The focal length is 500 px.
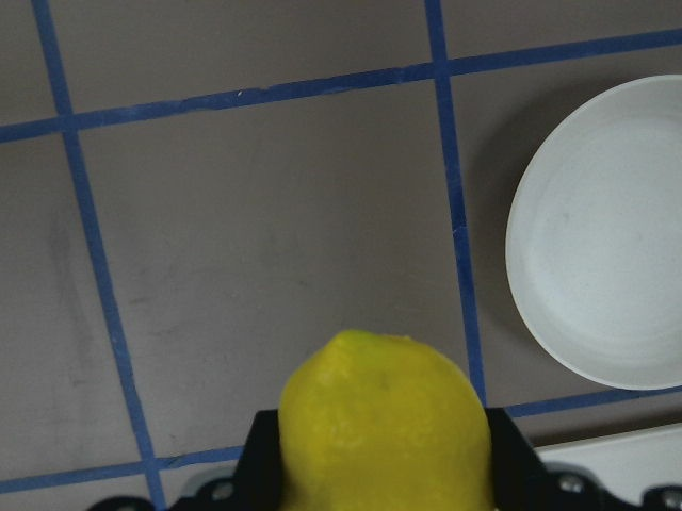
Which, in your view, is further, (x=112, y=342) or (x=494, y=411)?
(x=112, y=342)

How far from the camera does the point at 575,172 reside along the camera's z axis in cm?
32.1

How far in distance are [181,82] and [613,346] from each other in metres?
0.334

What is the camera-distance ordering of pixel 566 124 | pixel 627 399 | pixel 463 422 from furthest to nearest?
pixel 627 399 → pixel 566 124 → pixel 463 422

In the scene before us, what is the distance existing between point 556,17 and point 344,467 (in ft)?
0.993

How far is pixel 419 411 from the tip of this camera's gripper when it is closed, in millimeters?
33

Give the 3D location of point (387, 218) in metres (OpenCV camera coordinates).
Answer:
(0.029, -0.024, 0.326)

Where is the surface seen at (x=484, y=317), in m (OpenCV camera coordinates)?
(0.097, 0.043, 0.340)

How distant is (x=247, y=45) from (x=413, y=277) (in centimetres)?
18.1

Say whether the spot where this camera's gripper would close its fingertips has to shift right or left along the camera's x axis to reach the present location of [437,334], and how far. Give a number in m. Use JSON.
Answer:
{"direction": "right", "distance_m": 0.053}

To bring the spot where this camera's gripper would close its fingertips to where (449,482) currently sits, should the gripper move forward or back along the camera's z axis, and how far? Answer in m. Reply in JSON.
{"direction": "back", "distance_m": 0.034}

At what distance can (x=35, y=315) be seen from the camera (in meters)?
0.330

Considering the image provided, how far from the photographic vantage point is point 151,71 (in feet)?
1.001

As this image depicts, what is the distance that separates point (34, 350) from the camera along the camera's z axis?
1.095 ft

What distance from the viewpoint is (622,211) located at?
327mm

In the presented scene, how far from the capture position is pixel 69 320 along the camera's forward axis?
331 millimetres

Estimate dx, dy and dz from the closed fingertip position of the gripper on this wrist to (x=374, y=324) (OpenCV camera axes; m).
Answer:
(0.010, -0.011, 0.178)

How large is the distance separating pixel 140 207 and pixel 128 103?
0.064 metres

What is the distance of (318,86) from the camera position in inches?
12.20

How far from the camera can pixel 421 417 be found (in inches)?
5.18

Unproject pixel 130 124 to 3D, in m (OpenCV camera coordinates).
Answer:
(-0.133, -0.082, 0.310)

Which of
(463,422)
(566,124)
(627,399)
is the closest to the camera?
(463,422)

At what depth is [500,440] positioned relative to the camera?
0.135 m

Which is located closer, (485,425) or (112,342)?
(485,425)

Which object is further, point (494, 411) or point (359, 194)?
point (359, 194)

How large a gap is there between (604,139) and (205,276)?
27.4 centimetres

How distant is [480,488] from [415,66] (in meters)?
0.254
